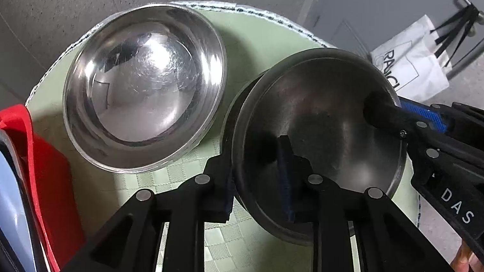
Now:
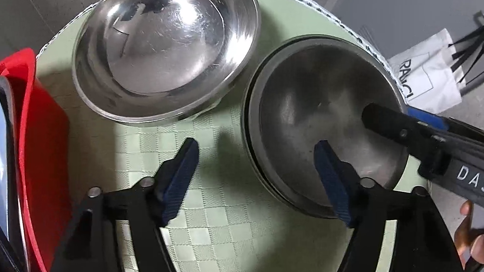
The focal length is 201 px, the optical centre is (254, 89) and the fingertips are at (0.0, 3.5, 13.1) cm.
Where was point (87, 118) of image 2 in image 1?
[87, 163]
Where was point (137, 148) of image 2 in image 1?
[136, 184]
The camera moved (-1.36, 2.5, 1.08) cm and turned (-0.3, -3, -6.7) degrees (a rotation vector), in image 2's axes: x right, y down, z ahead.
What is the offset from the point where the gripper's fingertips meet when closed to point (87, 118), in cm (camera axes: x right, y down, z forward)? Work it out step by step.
In image 1: (87, 163)
Lens distortion: too large to triangulate
Depth ≈ 14.1 cm
Right of the camera ≈ -16.0 cm
Down from the camera ≈ 2.7 cm
Offset = (right, down, depth) − fingertips = (-16.0, 2.7, 14.1) − (0.0, 3.5, 13.1) = (-16.0, -0.8, 1.0) cm
Between the fingers? no
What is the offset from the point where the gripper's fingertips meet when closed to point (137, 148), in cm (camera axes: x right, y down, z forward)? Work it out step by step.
In image 1: (136, 184)
Lens distortion: too large to triangulate
Depth ≈ 14.1 cm
Right of the camera ≈ -9.7 cm
Down from the camera ≈ 4.9 cm
Offset = (right, down, depth) − fingertips = (-9.7, 4.9, 14.1) − (0.0, 3.5, 13.1) = (-9.7, 1.4, 1.0) cm
Between the fingers? no
